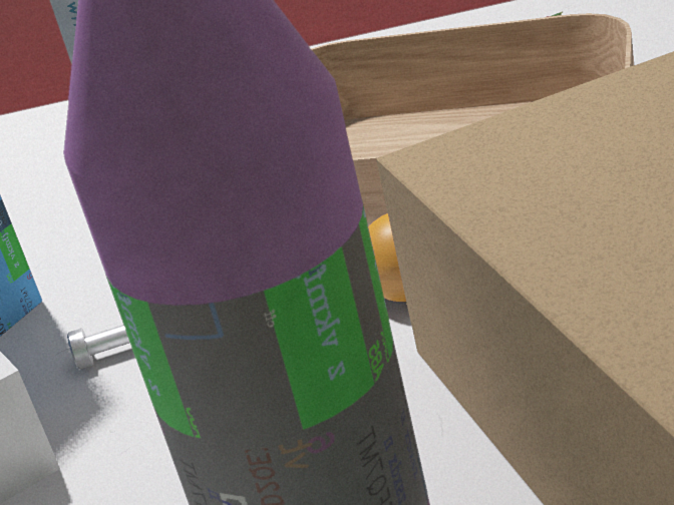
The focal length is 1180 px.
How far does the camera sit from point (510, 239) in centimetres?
39.9

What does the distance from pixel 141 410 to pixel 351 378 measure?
0.731ft

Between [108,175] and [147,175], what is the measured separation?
0.012 meters

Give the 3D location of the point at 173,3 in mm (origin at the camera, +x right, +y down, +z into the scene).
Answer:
(-39, -60, 282)

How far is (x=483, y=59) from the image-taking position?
0.707m

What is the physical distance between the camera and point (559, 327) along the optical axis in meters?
0.352

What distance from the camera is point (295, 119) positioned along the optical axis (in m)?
0.294

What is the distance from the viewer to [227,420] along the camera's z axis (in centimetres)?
32.5

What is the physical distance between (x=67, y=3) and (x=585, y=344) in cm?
41.2

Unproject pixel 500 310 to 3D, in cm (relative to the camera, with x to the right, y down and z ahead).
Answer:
(5.5, 1.9, 39.5)

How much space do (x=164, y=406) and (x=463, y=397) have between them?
17.3 centimetres

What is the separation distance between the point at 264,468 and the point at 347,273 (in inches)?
2.43

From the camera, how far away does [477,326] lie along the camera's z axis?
42.6cm

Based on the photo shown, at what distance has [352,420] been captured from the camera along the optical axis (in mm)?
335

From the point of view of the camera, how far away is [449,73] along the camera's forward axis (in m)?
0.717

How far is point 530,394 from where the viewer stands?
0.398 meters

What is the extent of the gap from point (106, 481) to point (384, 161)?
6.95 inches

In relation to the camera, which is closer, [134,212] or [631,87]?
[134,212]

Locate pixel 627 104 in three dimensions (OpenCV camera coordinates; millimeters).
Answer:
(115, -59, 468)
